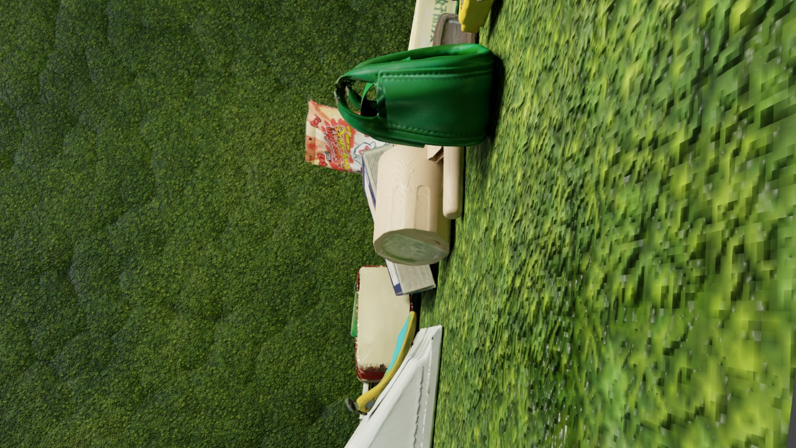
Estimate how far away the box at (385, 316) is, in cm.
85.4
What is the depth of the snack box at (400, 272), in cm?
75.8
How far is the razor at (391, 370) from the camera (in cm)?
66.2
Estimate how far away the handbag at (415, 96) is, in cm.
45.3
